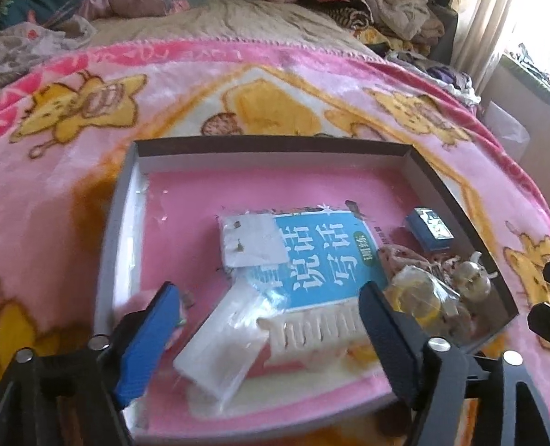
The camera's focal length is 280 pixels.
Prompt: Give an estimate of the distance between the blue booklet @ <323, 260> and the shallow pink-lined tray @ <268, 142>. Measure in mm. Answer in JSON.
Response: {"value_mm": 121}

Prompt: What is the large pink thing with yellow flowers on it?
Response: A blanket

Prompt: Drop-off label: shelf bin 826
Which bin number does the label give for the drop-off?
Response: Bin 826

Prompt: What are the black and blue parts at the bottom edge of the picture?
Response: Gripper fingers

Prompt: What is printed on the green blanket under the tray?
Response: The blanket is pink rather than green, and it has yellow flowers on it.

